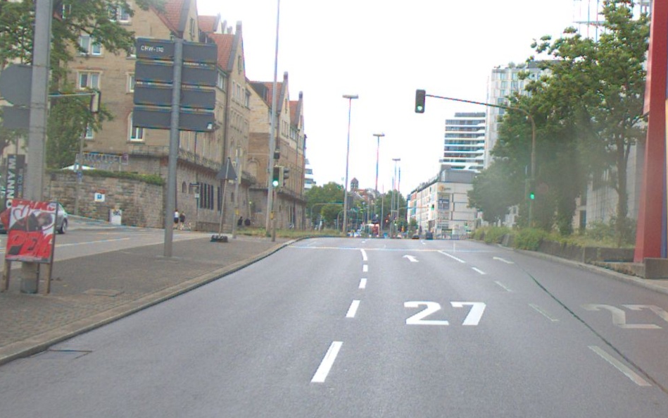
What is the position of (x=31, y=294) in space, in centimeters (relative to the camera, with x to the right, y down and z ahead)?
(-435, 118, 1724)

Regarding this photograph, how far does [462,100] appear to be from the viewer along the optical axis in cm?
4927

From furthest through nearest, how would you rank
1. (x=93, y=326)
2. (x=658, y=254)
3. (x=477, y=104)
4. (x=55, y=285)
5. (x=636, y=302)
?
(x=477, y=104) → (x=658, y=254) → (x=636, y=302) → (x=55, y=285) → (x=93, y=326)

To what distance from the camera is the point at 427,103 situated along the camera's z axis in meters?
49.1

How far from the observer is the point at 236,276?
2504 centimetres

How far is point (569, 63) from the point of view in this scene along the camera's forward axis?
136ft

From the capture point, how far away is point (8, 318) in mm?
14270

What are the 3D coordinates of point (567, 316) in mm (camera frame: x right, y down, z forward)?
(3487, 1534, 16742)

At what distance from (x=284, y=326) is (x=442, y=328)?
2068 millimetres

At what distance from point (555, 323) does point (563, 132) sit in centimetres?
4032

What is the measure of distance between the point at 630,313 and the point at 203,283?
8485 millimetres

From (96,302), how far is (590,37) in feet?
98.5

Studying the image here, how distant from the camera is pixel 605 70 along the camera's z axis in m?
40.9

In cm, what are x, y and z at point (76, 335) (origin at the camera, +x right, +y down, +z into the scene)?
(-290, 136, 1340)

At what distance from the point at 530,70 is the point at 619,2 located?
14.1 feet

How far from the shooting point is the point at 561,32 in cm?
4245

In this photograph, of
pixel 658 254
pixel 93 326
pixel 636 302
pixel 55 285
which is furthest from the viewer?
pixel 658 254

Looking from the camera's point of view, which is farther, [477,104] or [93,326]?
[477,104]

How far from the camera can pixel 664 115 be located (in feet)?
99.7

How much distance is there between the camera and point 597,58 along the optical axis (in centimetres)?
4065

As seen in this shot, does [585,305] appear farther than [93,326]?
Yes

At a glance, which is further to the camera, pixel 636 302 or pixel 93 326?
pixel 636 302

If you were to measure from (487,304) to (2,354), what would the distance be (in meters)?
9.20
